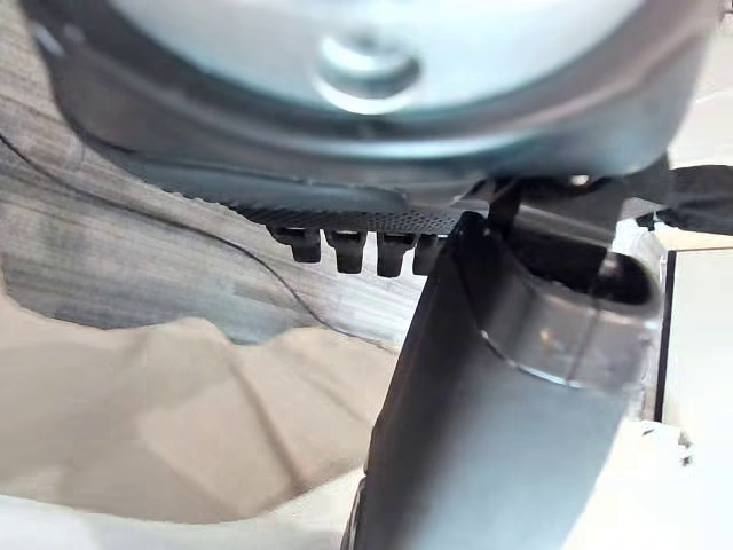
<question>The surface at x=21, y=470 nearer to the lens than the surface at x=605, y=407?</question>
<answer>no</answer>
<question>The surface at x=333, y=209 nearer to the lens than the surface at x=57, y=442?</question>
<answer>yes</answer>
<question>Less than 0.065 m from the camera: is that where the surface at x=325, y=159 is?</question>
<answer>yes</answer>
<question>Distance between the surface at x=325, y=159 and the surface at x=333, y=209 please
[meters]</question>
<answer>Looks like 0.016 m.</answer>
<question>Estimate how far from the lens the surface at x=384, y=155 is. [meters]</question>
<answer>That's 0.051 m.</answer>
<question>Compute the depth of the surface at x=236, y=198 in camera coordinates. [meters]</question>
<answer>0.064 m.</answer>
